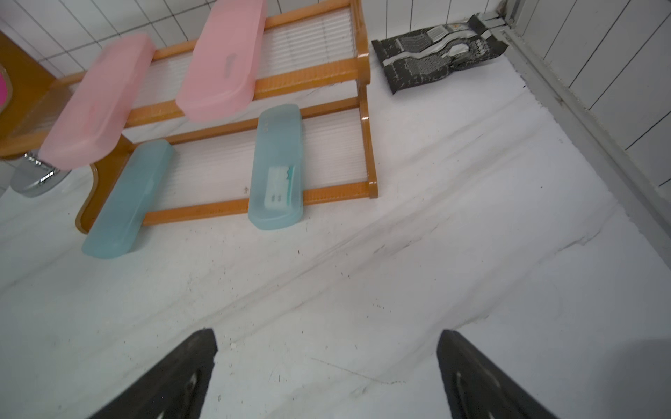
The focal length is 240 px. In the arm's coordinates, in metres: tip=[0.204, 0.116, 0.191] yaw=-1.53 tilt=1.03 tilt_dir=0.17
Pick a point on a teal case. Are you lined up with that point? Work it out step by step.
Teal case: pixel (276, 189)
Where the gripper would land if it went straight down: (363, 357)
Offset right in the image ≈ -0.106 m
Offset up in the image ≈ 0.187 m
Image right, in the arm's axes = (cos(yaw), sin(yaw)) = (cos(-1.53), sin(-1.53)) = (0.041, -0.999)
Image up, in the arm's axes = (-sin(yaw), cos(yaw)) = (0.999, 0.041)
Move = offset right · image right + offset up · image up = -0.106 · (0.041, -0.999) + 0.187 · (0.999, 0.041) = (0.182, 0.114) m
Target = tip + move = (0.204, 0.116) + (0.182, 0.114) = (0.386, 0.230) m
Distance to move = √(0.182² + 0.114²) = 0.215 m
Lined up (within 0.02 m)? 0.215 ≥ 0.02, so no
